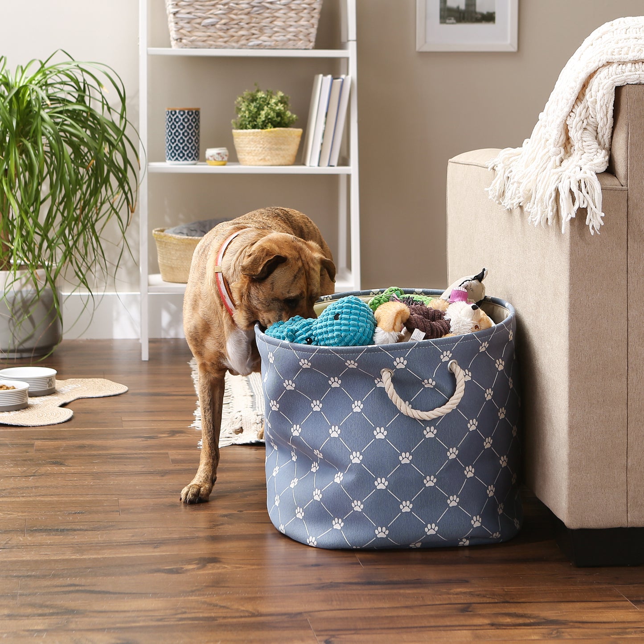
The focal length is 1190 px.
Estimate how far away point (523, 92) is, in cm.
345.6
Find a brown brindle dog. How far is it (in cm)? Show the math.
Location: (243, 298)
Edge pixels: (181, 499), (284, 208)
Apparent span = sqrt((284 - 181)**2 + (499 - 208)**2) = 309 px
Real span ~ 56.6 cm
Depth = focal length * real span / apparent span = 1190 * 56.6 / 309 = 218.0 cm
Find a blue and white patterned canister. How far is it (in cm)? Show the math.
Location: (182, 135)
Edge pixels: (182, 163), (183, 108)
Apparent span = sqrt((183 - 182)**2 + (163 - 108)**2) = 55 px
Real span ~ 15.0 cm
Depth = focal length * real span / apparent span = 1190 * 15.0 / 55 = 324.5 cm
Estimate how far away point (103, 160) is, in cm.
304.8
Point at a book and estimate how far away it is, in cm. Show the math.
Location: (320, 121)
Edge pixels: (312, 165), (328, 74)
Apparent span = sqrt((328 - 312)**2 + (165 - 74)**2) = 92 px
Real span ~ 24.4 cm
Depth = focal length * real span / apparent span = 1190 * 24.4 / 92 = 315.6 cm
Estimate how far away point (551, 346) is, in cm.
192.0
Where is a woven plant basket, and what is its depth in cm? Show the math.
Location: (267, 145)
Edge pixels: (235, 147), (299, 145)
Apparent span = sqrt((299 - 235)**2 + (147 - 145)**2) = 64 px
Real span ~ 16.9 cm
Depth = focal length * real span / apparent span = 1190 * 16.9 / 64 = 314.2 cm
